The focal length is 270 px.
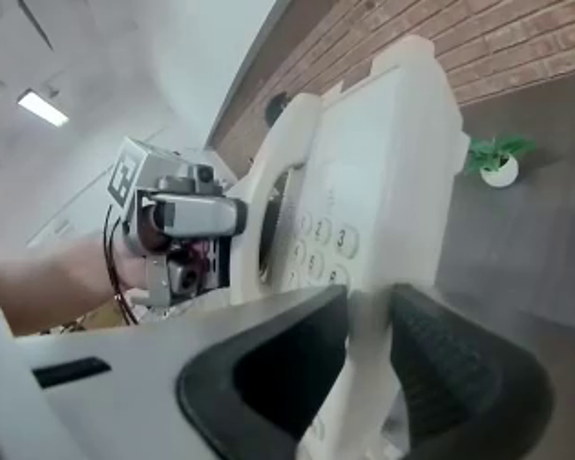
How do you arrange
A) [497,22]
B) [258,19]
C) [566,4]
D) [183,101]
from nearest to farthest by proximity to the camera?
[566,4] < [497,22] < [258,19] < [183,101]

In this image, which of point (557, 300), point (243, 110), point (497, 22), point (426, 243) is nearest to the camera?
point (426, 243)

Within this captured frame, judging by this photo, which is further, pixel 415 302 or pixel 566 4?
pixel 566 4

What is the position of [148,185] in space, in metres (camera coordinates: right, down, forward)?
(-0.129, -0.035, 0.253)

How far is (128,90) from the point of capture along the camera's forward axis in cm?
400.6

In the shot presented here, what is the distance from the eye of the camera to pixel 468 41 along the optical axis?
1.657 feet

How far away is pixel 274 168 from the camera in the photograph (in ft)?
0.595

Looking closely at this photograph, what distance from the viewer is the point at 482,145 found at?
336 millimetres

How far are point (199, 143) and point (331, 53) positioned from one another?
378.2 centimetres

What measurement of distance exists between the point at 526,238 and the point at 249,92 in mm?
2019

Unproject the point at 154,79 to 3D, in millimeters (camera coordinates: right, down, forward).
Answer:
(-2218, -2169, 3859)

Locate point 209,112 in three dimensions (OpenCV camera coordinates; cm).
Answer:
(-83.9, -113.1, 264.0)

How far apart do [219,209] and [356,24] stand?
934 millimetres

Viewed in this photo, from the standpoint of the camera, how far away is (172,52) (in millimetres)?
2220

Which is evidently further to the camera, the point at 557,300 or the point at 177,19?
the point at 177,19

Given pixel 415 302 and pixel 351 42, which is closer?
pixel 415 302

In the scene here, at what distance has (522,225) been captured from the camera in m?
0.287

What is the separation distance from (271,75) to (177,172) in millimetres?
1486

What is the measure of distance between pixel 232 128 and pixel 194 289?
291.5 cm

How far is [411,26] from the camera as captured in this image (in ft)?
1.983

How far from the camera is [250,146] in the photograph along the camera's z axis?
9.326 feet

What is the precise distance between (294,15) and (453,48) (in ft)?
2.398

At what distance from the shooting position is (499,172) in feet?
1.094
